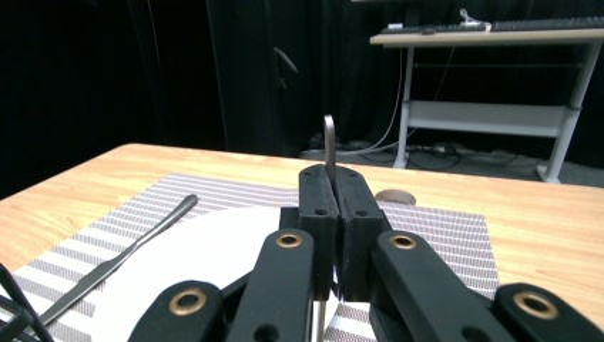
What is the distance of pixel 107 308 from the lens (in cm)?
24.4

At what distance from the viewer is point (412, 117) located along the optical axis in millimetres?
1675

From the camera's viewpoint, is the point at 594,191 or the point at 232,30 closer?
the point at 594,191

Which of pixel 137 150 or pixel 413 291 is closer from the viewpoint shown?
pixel 413 291

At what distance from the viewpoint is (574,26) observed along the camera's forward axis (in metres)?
1.070

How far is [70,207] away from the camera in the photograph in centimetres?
42.7

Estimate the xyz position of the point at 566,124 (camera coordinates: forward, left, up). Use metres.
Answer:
(1.395, -1.203, 0.210)

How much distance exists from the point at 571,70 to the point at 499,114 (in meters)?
0.362

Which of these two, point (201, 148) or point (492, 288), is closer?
point (492, 288)

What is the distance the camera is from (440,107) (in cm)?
162.6

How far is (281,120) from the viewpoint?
1617 mm

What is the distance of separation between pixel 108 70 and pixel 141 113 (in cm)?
21.4

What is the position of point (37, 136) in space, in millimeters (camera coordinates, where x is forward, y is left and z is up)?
(1111, 954, 126)

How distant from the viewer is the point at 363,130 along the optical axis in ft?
6.689

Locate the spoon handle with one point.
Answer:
(328,143)

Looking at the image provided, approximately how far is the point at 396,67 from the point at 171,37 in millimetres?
1205

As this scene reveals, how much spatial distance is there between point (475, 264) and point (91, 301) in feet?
1.137

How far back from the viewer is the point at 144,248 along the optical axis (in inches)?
12.05
